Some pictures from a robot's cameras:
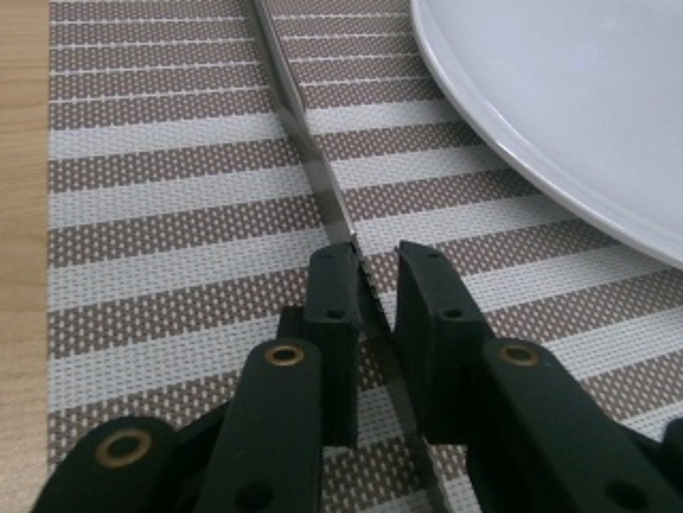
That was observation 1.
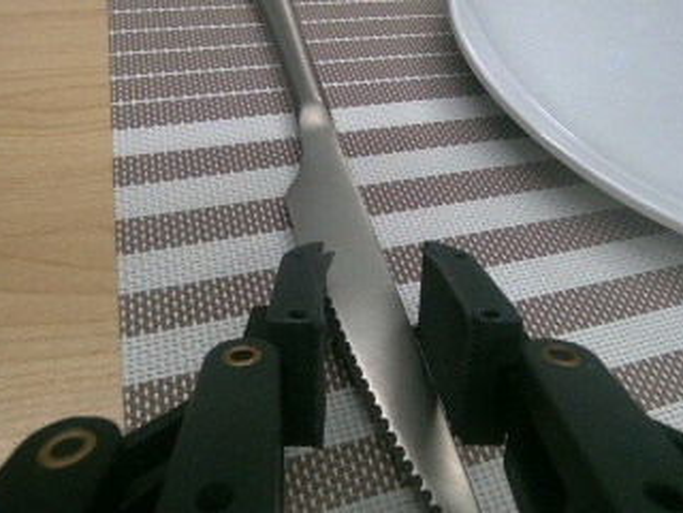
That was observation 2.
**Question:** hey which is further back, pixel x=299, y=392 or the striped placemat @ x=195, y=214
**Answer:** The striped placemat @ x=195, y=214

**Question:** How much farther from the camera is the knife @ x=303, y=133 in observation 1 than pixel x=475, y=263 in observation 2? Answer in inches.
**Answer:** 2.0 inches

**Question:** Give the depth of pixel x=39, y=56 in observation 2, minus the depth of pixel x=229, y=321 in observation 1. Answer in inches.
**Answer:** 1.6 inches

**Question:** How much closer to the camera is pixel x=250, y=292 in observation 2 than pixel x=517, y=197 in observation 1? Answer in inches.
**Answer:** 1.2 inches

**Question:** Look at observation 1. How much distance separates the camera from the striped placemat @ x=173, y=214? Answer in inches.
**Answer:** About 4.7 inches

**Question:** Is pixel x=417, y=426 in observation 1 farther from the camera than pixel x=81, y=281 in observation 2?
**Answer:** Nope

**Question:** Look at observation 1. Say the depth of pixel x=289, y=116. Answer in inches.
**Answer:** About 5.6 inches

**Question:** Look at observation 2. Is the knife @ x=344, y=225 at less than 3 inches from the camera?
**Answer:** Nope

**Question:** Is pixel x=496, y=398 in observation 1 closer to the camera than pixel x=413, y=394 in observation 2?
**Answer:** Yep

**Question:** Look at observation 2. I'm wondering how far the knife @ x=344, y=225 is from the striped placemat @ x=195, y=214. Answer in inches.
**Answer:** About 1.6 inches

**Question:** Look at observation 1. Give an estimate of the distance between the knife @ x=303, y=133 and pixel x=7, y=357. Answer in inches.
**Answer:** About 3.7 inches

